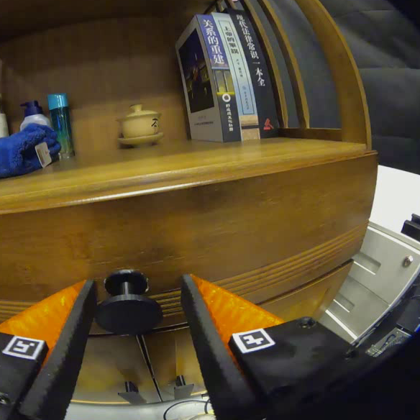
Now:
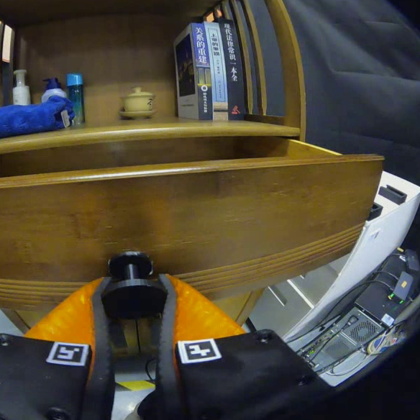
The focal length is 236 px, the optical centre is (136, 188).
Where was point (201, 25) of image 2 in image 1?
[208, 17]
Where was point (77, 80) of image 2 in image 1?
[60, 101]
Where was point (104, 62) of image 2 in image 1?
[93, 78]
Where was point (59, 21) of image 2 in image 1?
[37, 34]
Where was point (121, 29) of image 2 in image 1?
[109, 37]
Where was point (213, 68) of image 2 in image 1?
[233, 70]
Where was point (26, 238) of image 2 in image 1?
moved
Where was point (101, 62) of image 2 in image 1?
[89, 77]
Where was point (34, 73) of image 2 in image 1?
[11, 97]
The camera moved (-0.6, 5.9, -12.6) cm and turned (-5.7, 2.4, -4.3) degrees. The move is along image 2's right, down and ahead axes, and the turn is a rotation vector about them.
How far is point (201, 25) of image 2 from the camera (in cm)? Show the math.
Match in image 1: (208, 17)
Lens distortion: too large to triangulate
Estimated depth ≈ 36.6 cm
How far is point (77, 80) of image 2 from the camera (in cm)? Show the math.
Match in image 1: (60, 101)
Lens distortion: too large to triangulate
Estimated depth ≈ 57.4 cm
